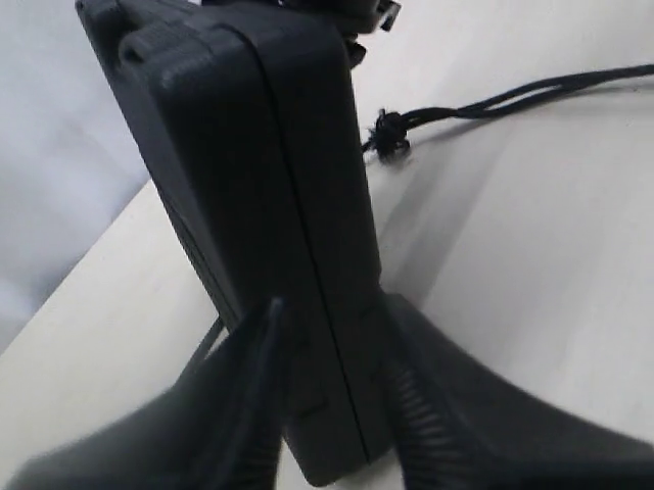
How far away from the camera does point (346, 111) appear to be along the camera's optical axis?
0.489 ft

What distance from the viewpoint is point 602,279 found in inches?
10.06

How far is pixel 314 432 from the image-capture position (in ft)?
0.693

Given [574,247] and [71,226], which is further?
[71,226]

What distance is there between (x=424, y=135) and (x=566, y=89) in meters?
0.106

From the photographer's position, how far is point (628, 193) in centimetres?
28.0

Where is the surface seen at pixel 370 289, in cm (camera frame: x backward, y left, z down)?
(-18.6, -1.7, 2.5)

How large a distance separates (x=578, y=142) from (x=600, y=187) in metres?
0.044

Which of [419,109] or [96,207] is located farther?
[96,207]

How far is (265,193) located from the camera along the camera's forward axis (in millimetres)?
150

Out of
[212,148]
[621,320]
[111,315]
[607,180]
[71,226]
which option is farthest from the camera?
[71,226]

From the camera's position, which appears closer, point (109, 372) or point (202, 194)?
point (202, 194)

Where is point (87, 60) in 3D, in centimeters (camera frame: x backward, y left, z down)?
(-57.8, 27.1, -18.4)

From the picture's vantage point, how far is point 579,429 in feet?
0.221

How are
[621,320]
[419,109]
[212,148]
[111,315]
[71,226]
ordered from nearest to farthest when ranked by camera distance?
1. [212,148]
2. [621,320]
3. [419,109]
4. [111,315]
5. [71,226]

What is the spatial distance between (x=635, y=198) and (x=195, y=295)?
0.326 m

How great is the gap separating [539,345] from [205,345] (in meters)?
0.235

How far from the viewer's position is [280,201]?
15.3cm

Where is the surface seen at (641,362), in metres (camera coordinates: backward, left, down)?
(-0.221, -0.138, 0.061)

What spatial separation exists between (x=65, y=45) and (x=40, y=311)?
11.63 inches

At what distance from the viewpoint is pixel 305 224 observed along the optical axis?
0.528 feet

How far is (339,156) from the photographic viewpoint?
15.5 centimetres

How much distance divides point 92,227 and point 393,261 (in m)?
0.419
